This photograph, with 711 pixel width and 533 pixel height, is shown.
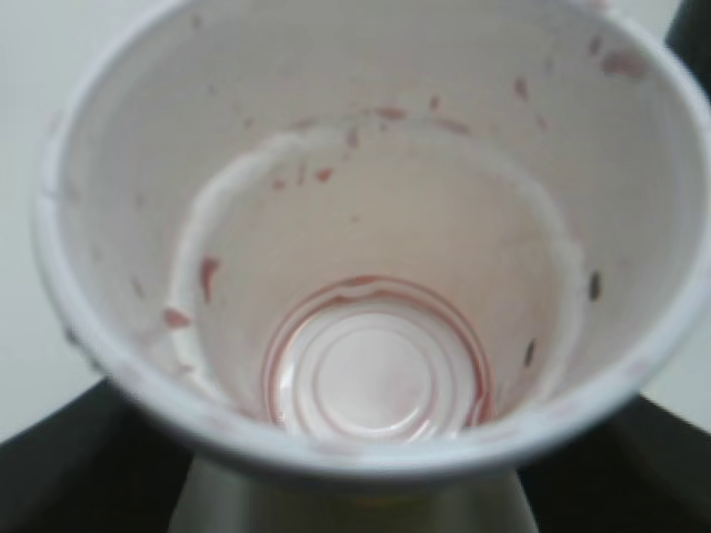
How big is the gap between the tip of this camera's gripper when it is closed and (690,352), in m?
0.08

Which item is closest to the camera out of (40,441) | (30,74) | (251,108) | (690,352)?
(40,441)

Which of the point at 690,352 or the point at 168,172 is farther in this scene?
the point at 690,352

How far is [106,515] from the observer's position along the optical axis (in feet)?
0.24

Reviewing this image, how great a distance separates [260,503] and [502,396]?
2.13 inches

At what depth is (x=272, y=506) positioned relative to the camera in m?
0.11

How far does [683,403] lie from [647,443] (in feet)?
0.19

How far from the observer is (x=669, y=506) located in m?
0.06

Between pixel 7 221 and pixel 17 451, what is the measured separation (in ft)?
0.34

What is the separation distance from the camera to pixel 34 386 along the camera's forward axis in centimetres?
12.5

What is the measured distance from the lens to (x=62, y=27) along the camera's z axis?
0.21m

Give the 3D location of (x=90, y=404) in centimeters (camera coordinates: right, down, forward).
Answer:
(-4.0, 2.4, 8.3)

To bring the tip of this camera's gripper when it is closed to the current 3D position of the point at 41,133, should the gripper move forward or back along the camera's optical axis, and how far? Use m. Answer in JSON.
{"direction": "forward", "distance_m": 0.053}

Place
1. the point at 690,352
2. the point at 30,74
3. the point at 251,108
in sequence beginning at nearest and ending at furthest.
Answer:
the point at 251,108, the point at 690,352, the point at 30,74

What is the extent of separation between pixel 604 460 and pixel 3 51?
0.23m

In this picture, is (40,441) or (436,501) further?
(436,501)

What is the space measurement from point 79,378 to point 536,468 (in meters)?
0.10

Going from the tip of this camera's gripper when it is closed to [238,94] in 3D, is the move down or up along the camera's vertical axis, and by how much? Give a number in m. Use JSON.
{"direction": "up", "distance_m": 0.051}

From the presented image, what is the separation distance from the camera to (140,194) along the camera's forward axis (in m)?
0.09

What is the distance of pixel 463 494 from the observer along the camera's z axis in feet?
0.36

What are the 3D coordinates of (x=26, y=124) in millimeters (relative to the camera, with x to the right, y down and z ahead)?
(-107, -39, 177)

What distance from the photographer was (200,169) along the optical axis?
0.306ft

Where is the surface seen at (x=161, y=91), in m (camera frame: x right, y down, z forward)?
(-0.030, -0.024, 0.083)

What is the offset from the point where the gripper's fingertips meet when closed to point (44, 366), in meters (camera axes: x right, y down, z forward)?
(-0.071, 0.003, 0.006)

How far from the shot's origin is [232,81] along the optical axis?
0.296ft
